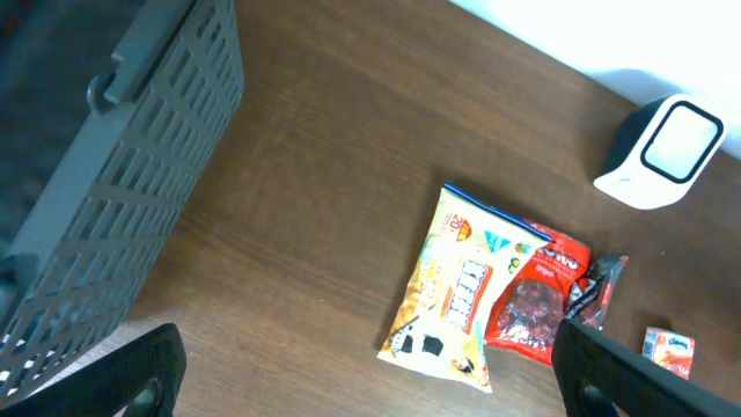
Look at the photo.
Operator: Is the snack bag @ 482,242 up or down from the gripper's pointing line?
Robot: down
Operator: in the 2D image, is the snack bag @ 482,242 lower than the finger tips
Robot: no
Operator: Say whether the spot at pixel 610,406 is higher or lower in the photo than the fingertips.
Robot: lower
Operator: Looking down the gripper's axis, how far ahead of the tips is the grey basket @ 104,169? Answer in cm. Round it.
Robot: 13 centimeters
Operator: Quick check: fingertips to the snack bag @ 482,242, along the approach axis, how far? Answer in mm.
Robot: 302 millimeters
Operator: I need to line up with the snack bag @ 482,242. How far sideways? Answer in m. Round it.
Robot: 0.13 meters right
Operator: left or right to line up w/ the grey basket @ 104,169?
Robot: left
